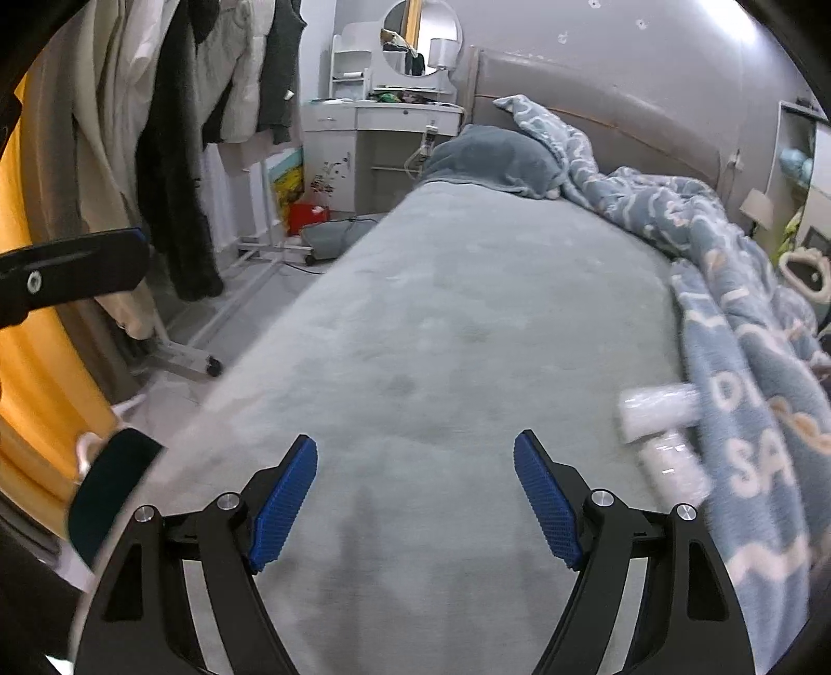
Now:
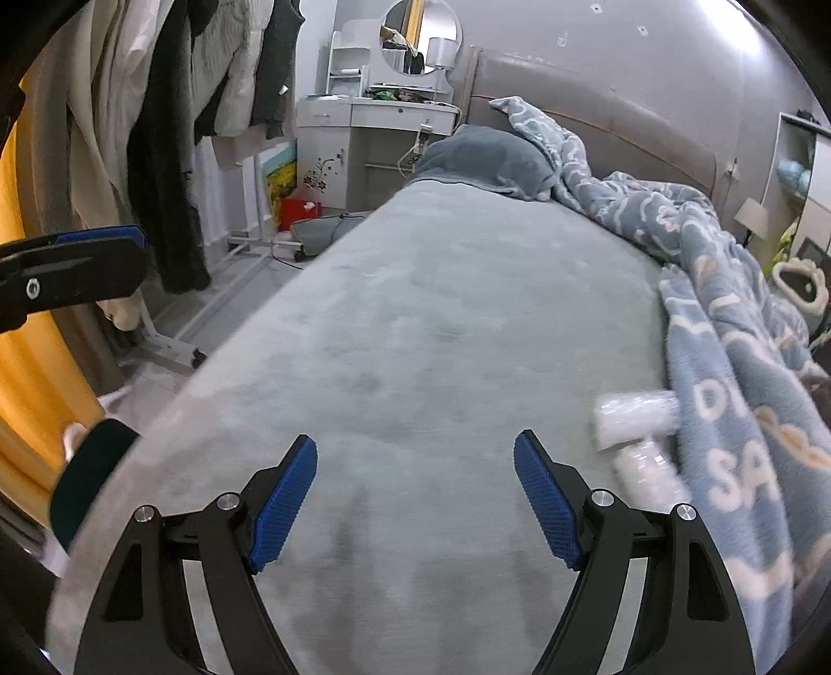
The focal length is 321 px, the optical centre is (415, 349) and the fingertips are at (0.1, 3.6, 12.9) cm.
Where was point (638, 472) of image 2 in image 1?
[663, 463]
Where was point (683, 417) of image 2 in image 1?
[702, 409]
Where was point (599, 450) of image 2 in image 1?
[626, 443]
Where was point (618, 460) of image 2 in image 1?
[643, 452]
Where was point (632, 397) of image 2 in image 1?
[654, 391]
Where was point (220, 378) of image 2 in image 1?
[249, 385]
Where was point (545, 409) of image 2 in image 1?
[573, 406]
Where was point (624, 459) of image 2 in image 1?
[649, 451]
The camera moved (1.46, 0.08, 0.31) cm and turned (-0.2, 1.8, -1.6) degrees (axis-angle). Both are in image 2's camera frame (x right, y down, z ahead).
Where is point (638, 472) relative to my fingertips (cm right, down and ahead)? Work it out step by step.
Same point in image 1: (663, 463)
Lens distortion: too large to triangulate
Depth ~ 15.3 cm
Right of the camera ~ 14.0 cm
Down from the camera ~ 7.7 cm
Offset = (right, down, depth) - fingertips = (14.0, 7.7, 15.3) - (0.1, 3.6, 12.9) = (13.9, 4.1, 2.4) cm
Between the fingers? no
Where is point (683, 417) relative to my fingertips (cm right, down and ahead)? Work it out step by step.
Same point in image 1: (702, 409)
Lens distortion: too large to triangulate
Depth ~ 17.8 cm
Right of the camera ~ 20.8 cm
Down from the camera ~ 5.3 cm
Offset = (right, down, depth) - fingertips = (20.8, 5.3, 17.8) - (0.1, 3.6, 12.9) = (20.7, 1.7, 4.9) cm
Between the fingers? no
